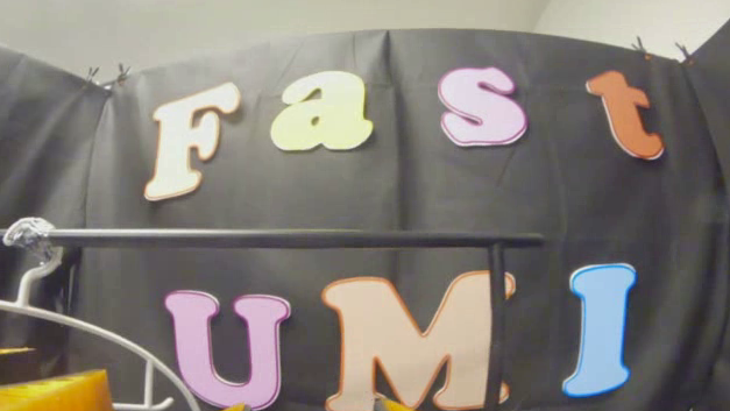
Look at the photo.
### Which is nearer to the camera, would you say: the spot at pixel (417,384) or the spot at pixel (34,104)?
the spot at pixel (417,384)

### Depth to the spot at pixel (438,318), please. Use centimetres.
62.7 cm

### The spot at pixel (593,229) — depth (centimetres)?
65.4 cm

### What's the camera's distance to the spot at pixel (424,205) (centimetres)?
72.1 cm

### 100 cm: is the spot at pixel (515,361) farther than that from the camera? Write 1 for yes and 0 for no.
0

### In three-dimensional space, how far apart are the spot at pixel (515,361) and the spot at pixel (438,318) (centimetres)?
18.3 cm

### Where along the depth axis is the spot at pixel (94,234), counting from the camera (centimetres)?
26.4 cm

